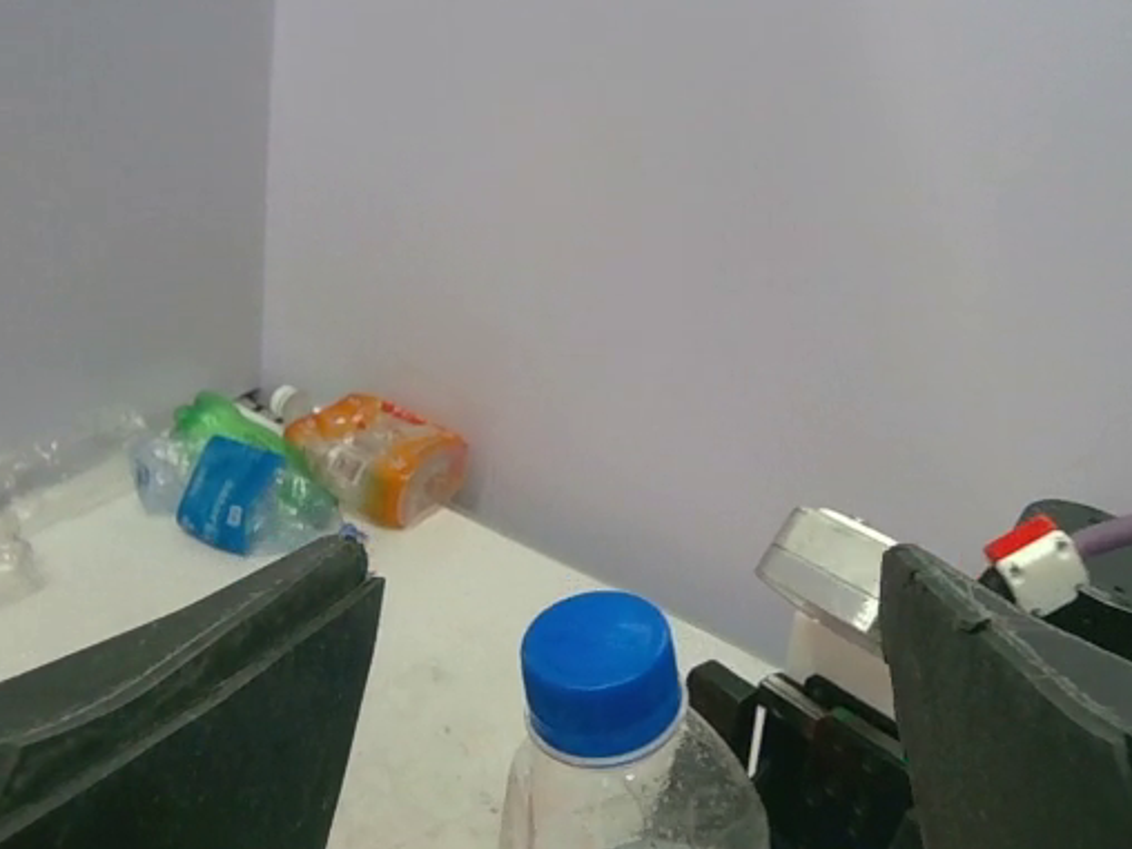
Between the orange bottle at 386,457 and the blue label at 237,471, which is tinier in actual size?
The blue label
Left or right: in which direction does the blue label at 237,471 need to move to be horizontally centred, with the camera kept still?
Right
